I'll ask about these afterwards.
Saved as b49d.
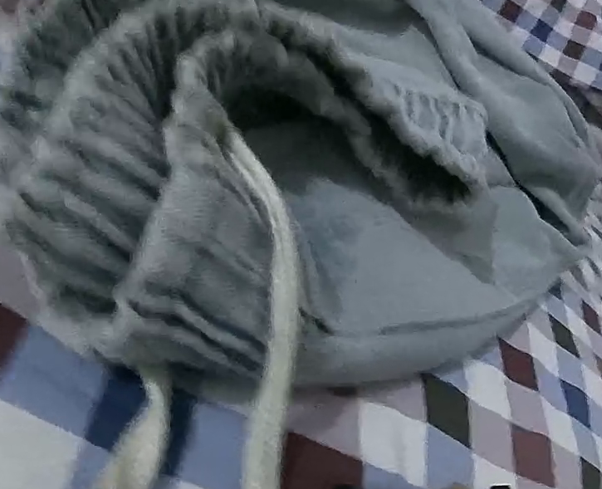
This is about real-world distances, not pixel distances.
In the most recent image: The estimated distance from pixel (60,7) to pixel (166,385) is 4.5 in.
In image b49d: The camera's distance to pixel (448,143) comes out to 6.8 in.
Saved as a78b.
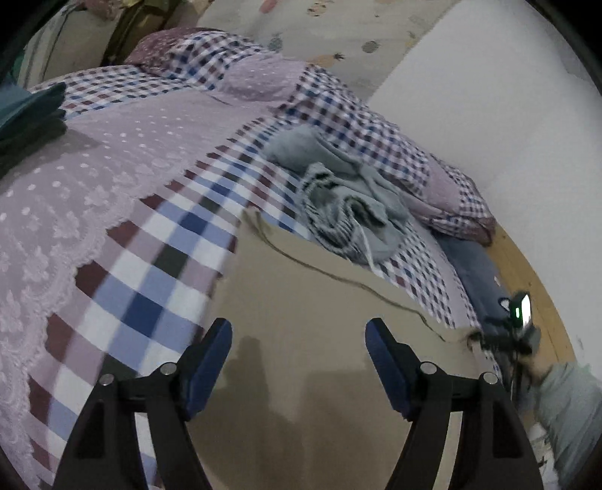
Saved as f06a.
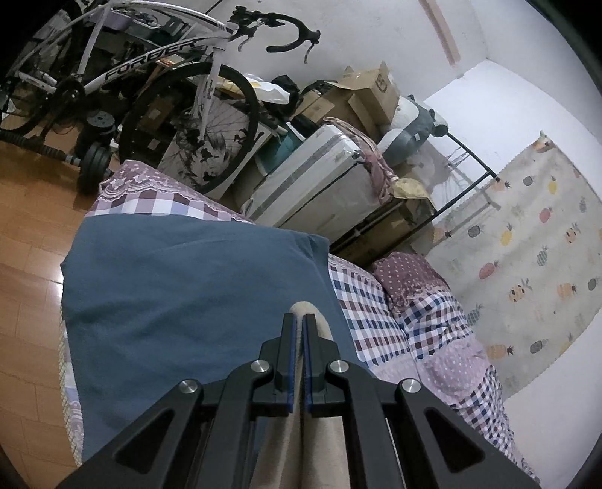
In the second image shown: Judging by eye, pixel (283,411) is 5.2 in from the camera.
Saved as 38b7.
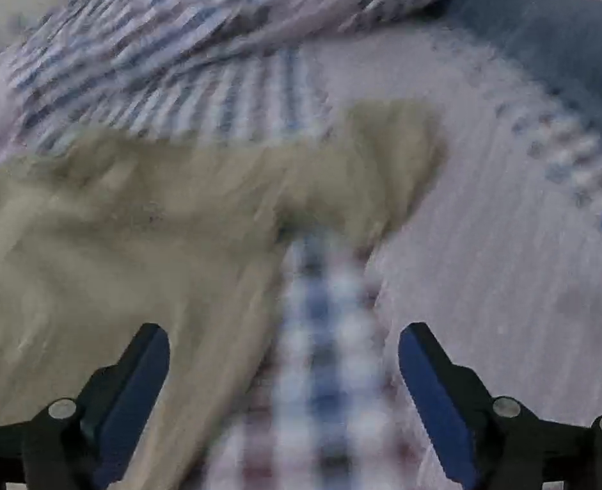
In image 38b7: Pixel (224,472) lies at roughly 8.9 in from the camera.
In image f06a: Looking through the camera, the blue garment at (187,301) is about 6.8 in away.
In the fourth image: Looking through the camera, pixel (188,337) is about 12.8 in away.
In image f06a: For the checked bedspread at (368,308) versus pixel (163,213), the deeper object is the checked bedspread at (368,308).
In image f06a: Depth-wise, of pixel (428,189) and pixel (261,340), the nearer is pixel (261,340).
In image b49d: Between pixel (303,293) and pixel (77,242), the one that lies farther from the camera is pixel (303,293).
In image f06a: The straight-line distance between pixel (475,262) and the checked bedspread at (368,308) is 36.9 in.
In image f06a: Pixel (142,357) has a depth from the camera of 5.1 in.
